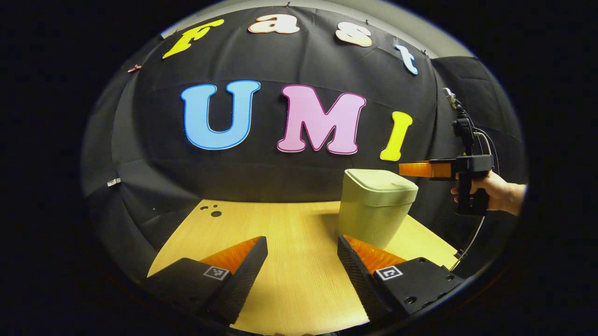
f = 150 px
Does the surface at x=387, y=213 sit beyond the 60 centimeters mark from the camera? No.
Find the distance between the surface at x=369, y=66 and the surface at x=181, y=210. 125.5 centimeters.
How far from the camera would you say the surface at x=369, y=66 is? 46.1 centimeters.
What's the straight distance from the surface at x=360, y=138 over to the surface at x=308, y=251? 55.3 centimeters.
